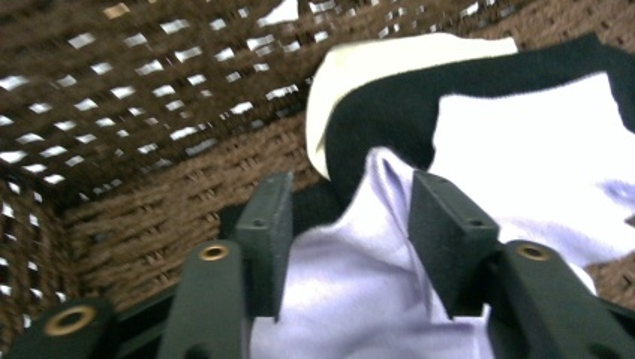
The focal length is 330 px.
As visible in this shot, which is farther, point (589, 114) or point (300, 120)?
point (300, 120)

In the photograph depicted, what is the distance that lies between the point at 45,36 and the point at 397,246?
0.406ft

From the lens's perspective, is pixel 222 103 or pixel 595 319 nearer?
pixel 595 319

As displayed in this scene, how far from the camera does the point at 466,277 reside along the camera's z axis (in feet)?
0.229

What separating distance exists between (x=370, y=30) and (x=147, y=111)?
107 millimetres

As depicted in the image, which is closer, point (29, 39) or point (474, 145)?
point (29, 39)

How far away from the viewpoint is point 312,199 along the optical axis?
0.472 ft

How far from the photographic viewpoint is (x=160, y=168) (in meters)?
0.163

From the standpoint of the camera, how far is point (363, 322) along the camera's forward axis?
0.382ft

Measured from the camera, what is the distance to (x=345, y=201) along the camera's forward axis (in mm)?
135

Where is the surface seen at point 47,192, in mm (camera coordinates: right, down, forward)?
(-121, 6, 144)

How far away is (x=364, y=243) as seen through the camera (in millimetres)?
111

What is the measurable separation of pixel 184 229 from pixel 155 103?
0.058 m

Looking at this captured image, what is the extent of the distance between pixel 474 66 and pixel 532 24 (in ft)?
0.279

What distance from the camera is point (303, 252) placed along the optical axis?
0.324ft

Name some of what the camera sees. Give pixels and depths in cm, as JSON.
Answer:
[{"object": "black cloth", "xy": [397, 105], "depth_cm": 14.5}, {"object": "lavender cloth", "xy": [352, 287], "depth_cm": 11.7}, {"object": "cream cloth", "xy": [375, 63], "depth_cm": 15.3}]

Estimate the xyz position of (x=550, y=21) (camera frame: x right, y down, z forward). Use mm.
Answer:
(142, -95, 195)

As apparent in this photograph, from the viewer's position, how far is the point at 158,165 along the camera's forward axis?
0.540ft
